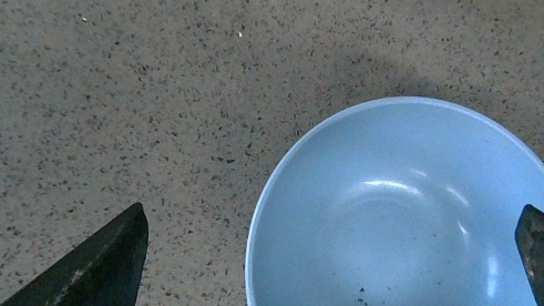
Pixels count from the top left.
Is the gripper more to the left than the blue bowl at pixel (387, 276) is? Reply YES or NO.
YES
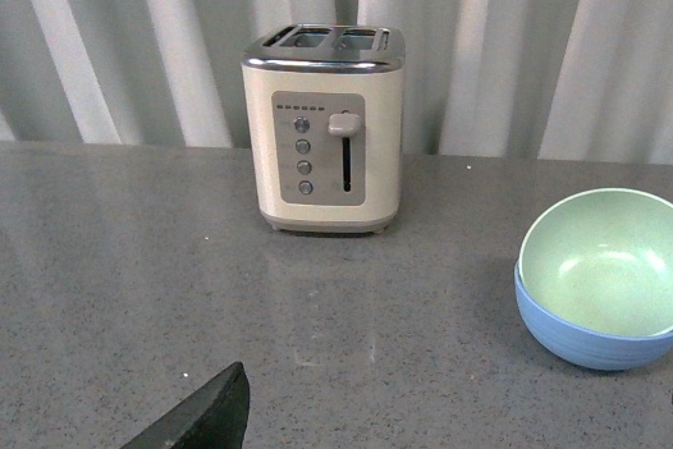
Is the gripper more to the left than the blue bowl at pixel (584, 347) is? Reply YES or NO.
YES
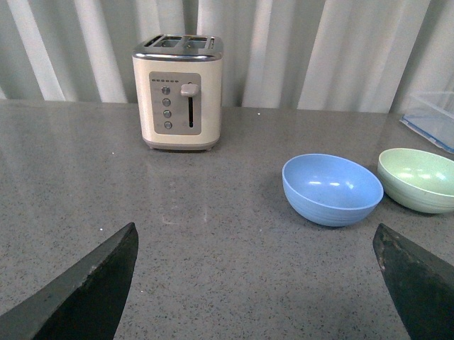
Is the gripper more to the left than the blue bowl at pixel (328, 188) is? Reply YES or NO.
YES
